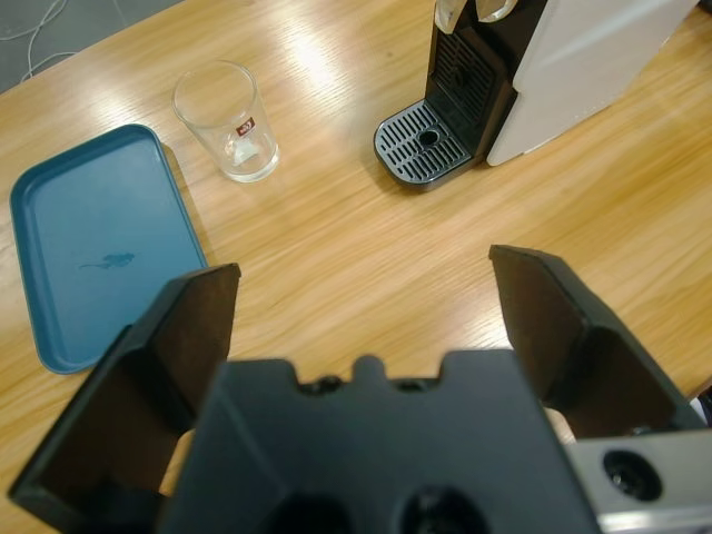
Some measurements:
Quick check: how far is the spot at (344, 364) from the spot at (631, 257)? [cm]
29.4 cm.

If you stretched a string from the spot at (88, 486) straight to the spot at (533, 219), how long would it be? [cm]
36.5 cm.

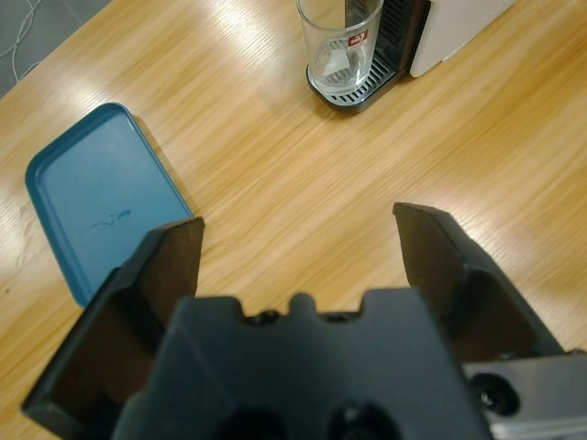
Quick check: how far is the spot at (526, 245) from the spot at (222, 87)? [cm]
39.3 cm.

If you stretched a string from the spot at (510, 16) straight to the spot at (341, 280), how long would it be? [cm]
37.5 cm.

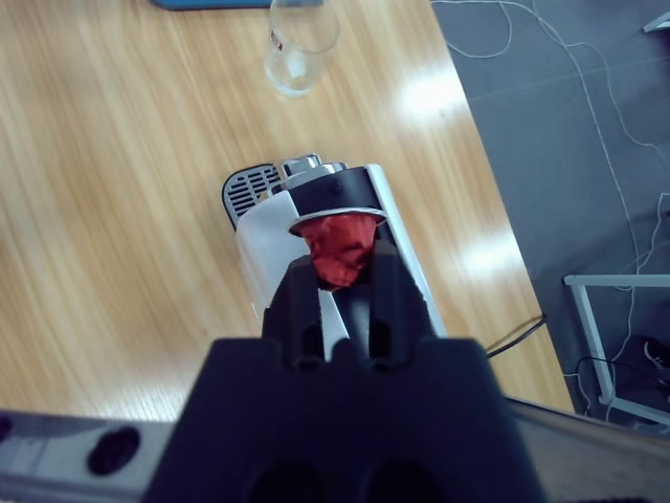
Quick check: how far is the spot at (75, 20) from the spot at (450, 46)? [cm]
158.5 cm.

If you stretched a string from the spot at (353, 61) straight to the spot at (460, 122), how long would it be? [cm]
18.3 cm.

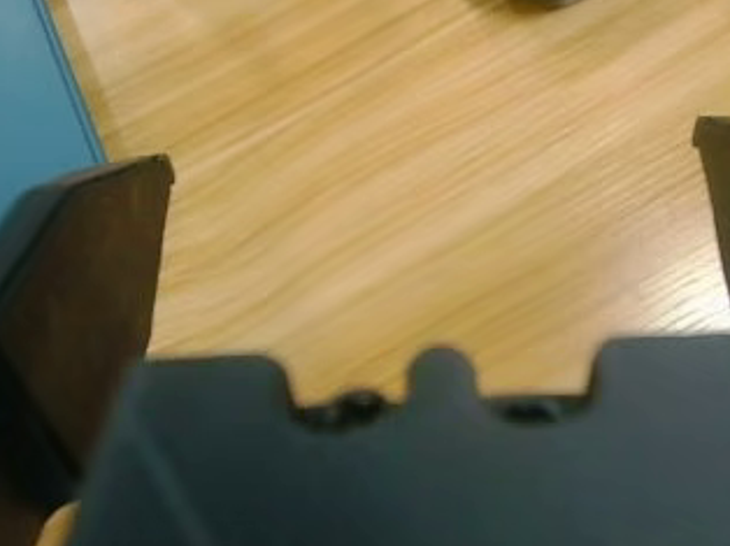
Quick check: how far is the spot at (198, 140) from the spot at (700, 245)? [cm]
23.9 cm.

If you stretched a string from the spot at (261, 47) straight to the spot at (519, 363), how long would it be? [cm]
19.6 cm.

